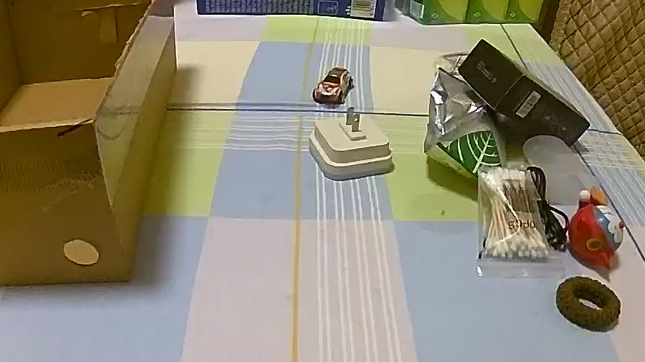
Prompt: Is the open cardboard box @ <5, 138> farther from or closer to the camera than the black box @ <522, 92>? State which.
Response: Closer

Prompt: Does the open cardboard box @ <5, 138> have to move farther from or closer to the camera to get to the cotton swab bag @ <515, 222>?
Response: Farther

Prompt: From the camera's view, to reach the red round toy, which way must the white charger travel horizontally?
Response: Right

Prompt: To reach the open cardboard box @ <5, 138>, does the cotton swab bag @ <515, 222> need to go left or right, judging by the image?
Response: Left

